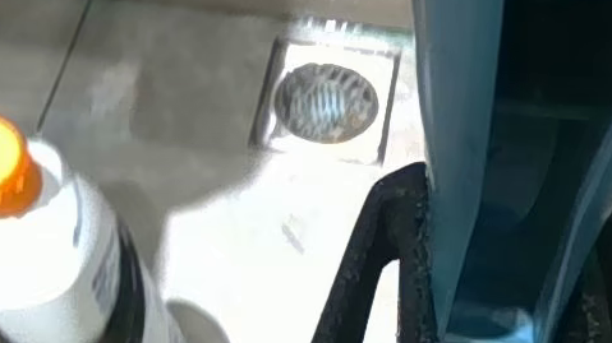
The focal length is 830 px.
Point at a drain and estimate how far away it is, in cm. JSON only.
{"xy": [328, 103], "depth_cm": 64.1}
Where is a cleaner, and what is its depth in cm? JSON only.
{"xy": [55, 282], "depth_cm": 32.5}
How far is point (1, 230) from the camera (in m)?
0.311
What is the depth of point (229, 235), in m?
0.579
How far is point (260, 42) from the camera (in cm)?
66.0
